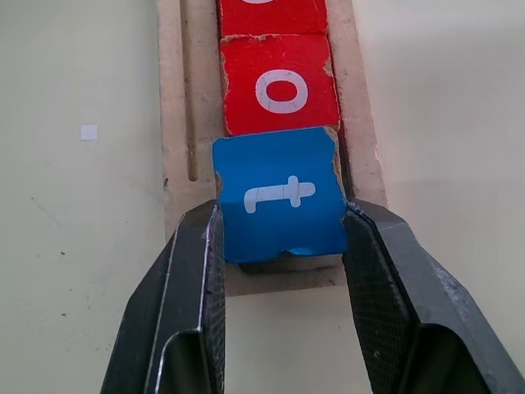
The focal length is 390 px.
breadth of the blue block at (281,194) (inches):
1
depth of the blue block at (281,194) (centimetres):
9
